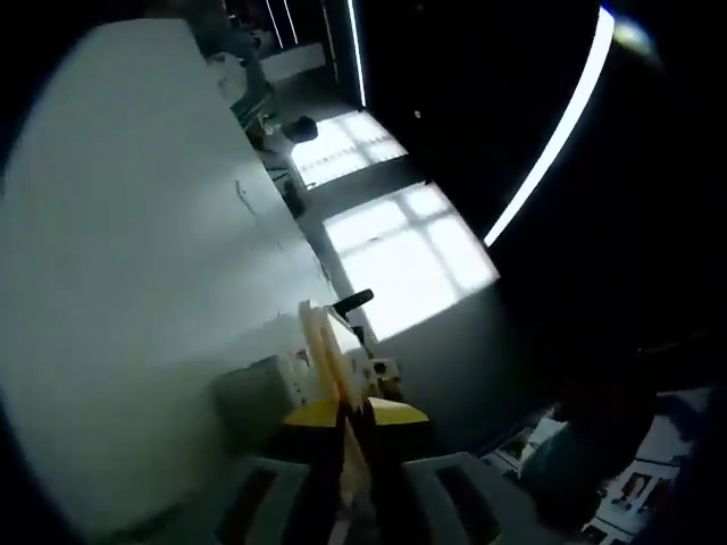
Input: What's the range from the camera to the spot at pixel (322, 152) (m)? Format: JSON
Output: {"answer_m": 3.60}
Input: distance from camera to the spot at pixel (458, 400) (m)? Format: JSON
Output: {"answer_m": 2.23}
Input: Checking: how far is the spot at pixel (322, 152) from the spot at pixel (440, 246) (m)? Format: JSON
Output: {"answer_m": 2.53}
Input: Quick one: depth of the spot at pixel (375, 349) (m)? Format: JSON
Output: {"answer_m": 2.55}
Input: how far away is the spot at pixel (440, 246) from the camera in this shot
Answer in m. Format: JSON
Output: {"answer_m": 2.89}
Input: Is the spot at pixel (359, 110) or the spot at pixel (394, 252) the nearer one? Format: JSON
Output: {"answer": "spot at pixel (394, 252)"}
